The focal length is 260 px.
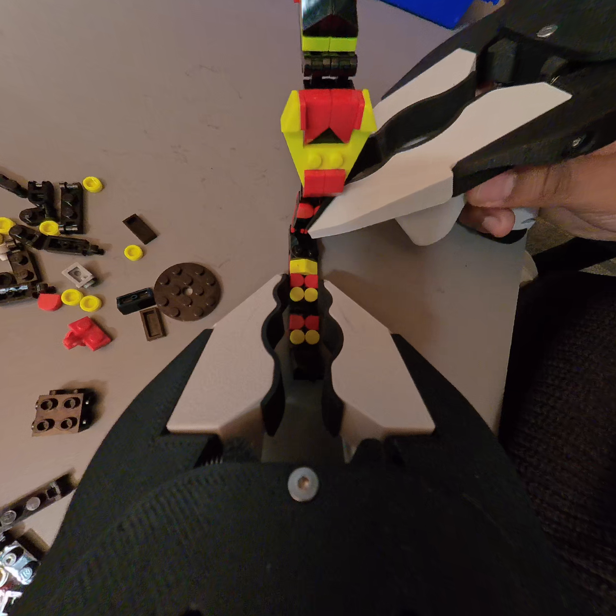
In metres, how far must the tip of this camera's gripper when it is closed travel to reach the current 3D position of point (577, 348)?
0.170

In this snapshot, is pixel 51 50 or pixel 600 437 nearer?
pixel 600 437

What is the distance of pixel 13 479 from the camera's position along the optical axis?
107 millimetres

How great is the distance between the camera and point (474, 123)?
100mm

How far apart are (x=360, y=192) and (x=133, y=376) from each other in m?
0.137

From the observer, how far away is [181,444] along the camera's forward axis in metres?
0.060

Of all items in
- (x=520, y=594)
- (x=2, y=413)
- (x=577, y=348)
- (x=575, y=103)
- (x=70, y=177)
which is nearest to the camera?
(x=520, y=594)

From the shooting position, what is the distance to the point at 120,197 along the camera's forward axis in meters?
0.142

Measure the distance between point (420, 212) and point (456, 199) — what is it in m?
0.018

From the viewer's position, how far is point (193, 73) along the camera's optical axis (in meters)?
0.170

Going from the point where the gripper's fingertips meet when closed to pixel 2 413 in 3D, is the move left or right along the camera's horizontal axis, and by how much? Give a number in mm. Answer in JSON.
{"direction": "left", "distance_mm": 131}

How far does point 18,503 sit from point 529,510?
173 mm

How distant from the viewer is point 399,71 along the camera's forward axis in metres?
0.217

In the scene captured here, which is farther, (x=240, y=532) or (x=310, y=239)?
(x=310, y=239)

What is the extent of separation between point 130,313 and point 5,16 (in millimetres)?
191

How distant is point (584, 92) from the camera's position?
85mm

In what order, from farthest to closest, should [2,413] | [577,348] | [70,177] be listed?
1. [577,348]
2. [70,177]
3. [2,413]

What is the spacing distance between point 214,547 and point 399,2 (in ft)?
1.226

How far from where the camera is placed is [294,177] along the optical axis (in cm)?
17.1

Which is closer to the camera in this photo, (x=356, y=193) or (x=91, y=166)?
(x=356, y=193)

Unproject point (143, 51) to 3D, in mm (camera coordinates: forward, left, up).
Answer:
(165, 105, 164)

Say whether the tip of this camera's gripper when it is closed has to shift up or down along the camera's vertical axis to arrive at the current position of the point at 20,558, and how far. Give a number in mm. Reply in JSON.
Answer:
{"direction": "down", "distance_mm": 111}

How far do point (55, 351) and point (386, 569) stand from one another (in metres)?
0.153

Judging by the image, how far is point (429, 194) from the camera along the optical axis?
104 mm

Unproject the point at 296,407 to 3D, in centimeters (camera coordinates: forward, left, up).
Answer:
(14.0, 0.6, -5.4)

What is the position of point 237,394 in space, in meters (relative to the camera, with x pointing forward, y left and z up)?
(0.072, 0.020, -0.024)

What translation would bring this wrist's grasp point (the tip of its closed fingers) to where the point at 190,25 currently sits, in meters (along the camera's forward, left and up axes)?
(0.025, 0.081, 0.179)
